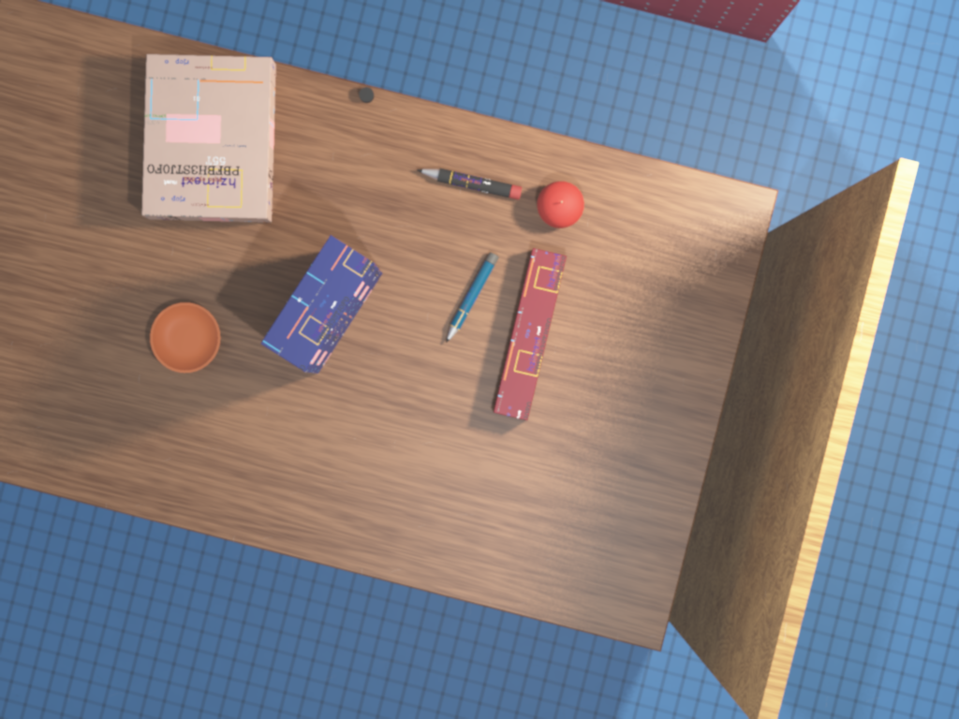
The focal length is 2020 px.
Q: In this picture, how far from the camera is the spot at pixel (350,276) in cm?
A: 238
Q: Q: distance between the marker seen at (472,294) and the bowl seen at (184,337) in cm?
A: 37
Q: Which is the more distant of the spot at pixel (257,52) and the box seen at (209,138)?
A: spot at pixel (257,52)
